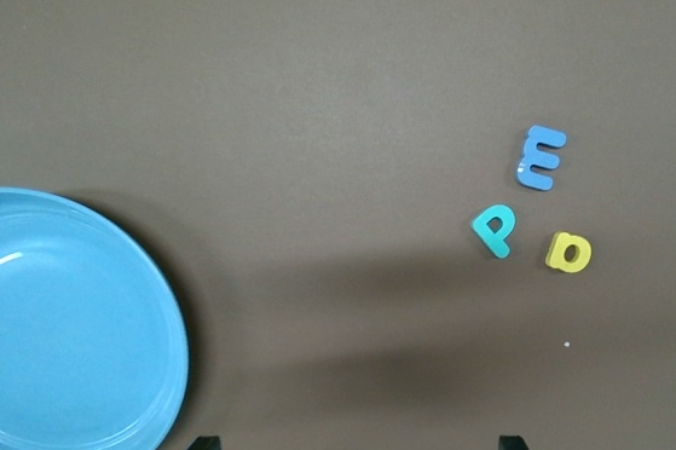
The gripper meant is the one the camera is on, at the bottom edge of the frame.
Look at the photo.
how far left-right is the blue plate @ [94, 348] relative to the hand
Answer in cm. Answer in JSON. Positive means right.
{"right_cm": -18.4}

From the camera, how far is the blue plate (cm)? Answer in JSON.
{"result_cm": 30.5}

